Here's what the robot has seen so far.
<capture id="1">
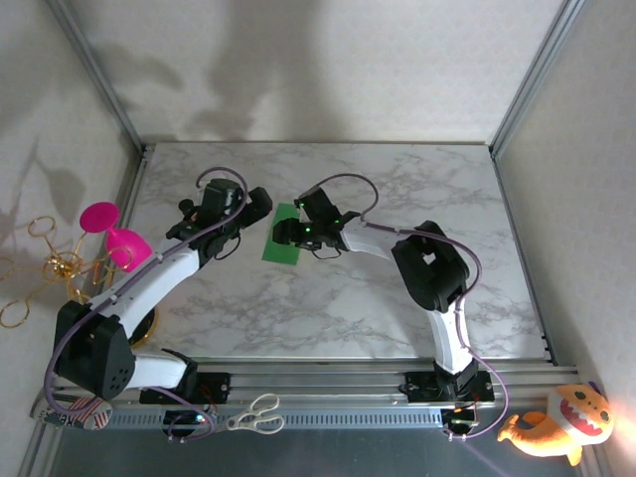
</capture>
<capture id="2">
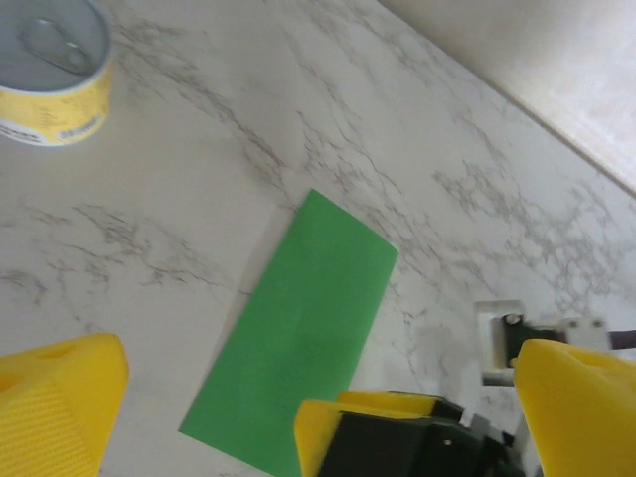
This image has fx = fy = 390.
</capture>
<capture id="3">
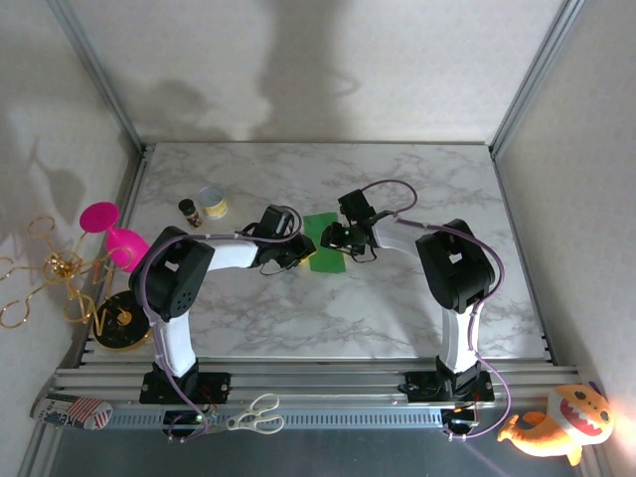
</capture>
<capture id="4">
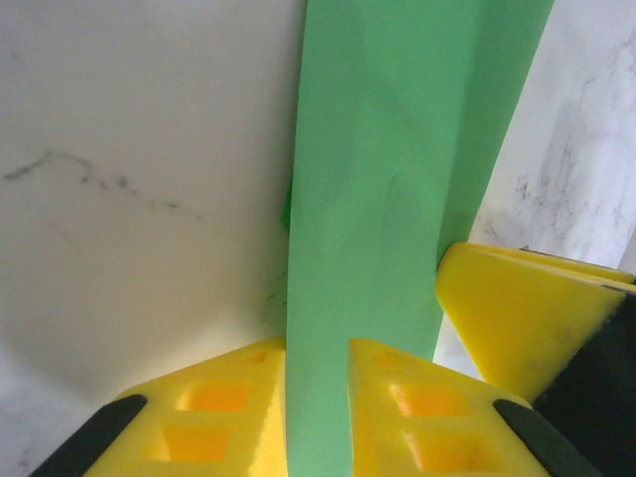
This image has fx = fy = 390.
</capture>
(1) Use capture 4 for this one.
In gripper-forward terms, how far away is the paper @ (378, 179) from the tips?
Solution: Moving straight along its axis, the tool tip reaches the level of the paper @ (378, 179) after 27 millimetres.
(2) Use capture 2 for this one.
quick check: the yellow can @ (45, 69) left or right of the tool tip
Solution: The yellow can @ (45, 69) lies to the gripper's left.
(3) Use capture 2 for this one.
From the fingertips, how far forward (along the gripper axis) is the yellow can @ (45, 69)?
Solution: Only counting the approach direction, the yellow can @ (45, 69) is forward of the fingertip plane by 136 millimetres.
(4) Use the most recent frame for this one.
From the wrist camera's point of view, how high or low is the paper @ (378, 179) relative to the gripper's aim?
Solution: The up/down offset of the paper @ (378, 179) from the tool axis, in the gripper's frame, is 36 millimetres up.
